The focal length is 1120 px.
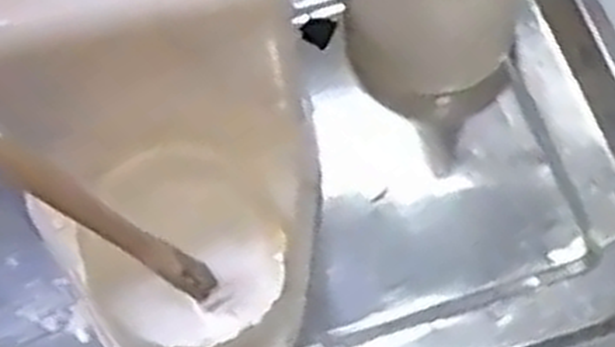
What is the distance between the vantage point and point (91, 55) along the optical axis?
0.422 meters

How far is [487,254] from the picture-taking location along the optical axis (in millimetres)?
531

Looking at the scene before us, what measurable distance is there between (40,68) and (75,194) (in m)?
0.049

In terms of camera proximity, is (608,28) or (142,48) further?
(608,28)

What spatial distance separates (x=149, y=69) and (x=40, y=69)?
41 millimetres

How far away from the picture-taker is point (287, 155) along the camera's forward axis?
1.662 feet

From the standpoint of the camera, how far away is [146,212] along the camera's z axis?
18.58 inches

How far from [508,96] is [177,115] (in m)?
0.208

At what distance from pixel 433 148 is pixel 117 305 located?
212mm

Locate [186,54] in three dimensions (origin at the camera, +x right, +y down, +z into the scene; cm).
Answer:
(-4.6, -4.6, 43.1)

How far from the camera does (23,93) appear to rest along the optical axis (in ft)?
1.387

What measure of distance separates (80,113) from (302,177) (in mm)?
119

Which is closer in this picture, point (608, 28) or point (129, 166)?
point (129, 166)

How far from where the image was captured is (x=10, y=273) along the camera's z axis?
1.777 ft

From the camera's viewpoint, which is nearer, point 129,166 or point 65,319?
point 129,166

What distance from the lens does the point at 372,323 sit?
1.683 feet

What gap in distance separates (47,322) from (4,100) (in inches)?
5.72

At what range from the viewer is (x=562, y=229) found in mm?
534

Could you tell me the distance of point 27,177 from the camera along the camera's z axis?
16.40 inches

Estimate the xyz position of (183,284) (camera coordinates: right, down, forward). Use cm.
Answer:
(-5.1, 4.6, 46.2)

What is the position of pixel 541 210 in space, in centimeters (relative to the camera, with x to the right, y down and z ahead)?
(11.4, 1.8, 54.0)
